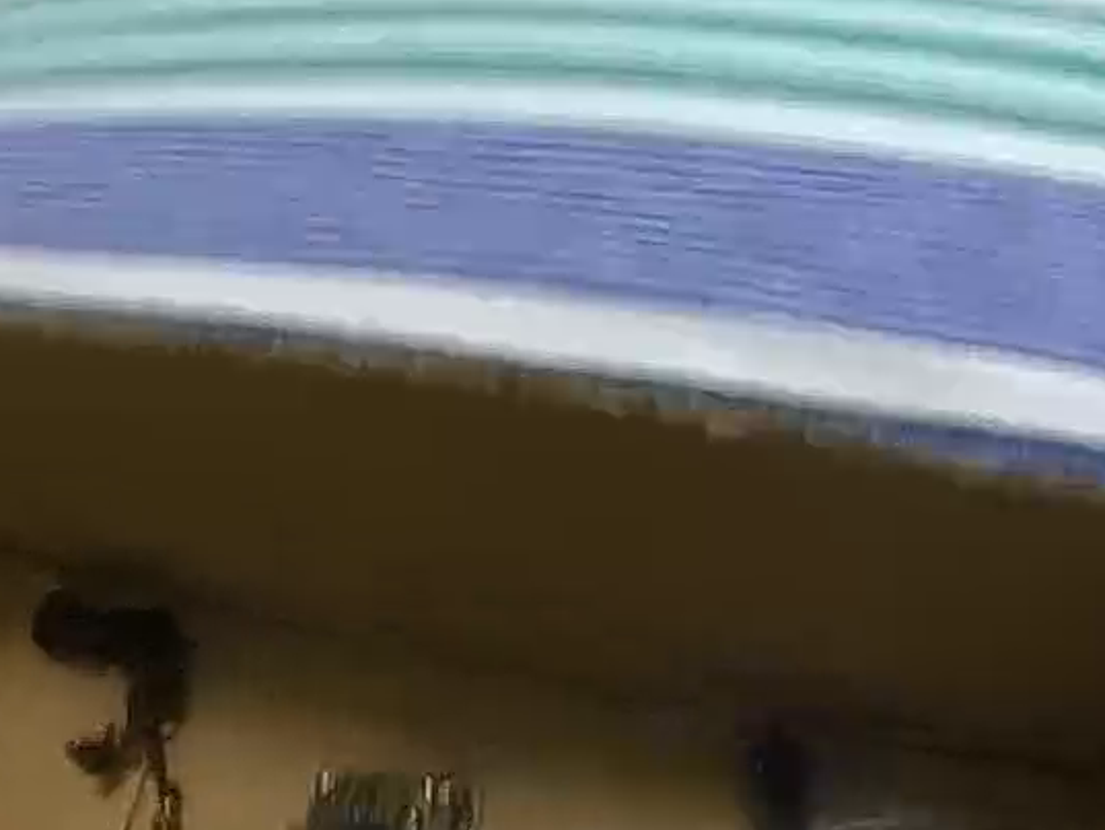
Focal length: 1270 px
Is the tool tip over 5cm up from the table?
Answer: yes
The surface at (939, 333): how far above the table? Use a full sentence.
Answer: Measured up from the table, the surface at (939, 333) is at 0.0cm.
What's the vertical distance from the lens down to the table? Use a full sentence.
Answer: The camera is 20.2cm above the table.
